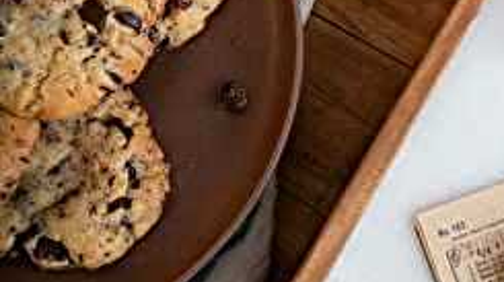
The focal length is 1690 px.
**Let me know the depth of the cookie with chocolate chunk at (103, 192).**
0.728 m

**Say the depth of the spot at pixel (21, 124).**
0.715 m

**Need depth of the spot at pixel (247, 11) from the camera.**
0.775 m

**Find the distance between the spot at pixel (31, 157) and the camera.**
0.726 m

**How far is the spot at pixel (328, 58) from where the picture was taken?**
0.829 m

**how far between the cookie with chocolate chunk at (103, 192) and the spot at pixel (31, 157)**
0.034 m

